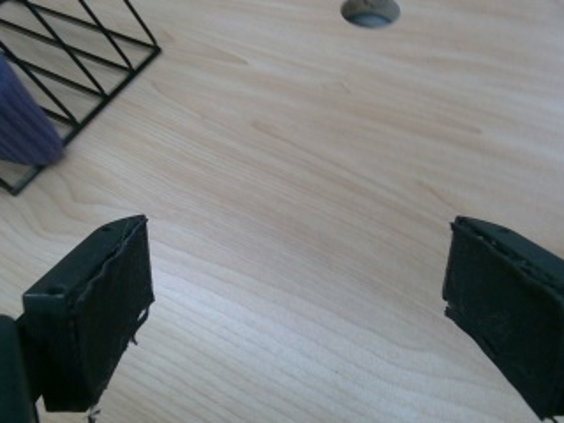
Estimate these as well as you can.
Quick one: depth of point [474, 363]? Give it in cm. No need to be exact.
19
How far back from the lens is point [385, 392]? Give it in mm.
182
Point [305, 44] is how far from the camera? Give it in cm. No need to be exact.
31
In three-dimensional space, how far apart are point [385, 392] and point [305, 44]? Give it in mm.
252
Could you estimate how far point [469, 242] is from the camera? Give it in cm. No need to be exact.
9
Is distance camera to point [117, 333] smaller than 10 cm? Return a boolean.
True
